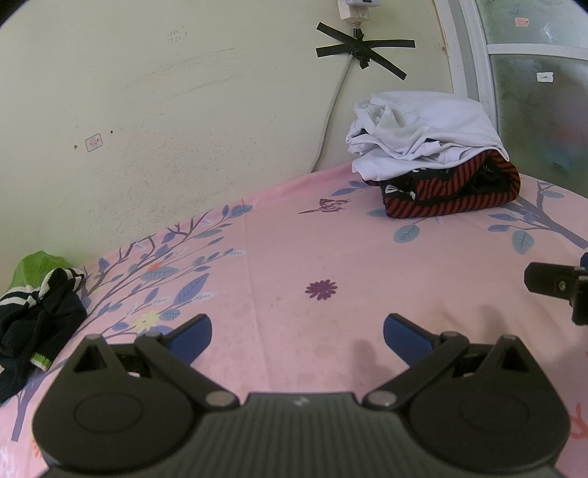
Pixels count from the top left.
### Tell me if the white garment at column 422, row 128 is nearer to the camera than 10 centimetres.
Nope

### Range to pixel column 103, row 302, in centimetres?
29.8 centimetres

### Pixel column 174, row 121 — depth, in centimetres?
38.1 centimetres

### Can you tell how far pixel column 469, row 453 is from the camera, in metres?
0.036 metres

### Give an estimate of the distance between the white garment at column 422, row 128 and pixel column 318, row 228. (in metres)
0.192 metres

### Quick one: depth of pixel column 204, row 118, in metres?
0.395 metres

